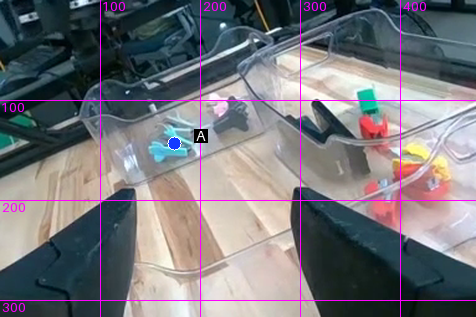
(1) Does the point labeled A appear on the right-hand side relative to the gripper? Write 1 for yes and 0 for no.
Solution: 0
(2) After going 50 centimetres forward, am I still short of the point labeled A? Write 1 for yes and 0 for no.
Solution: 0
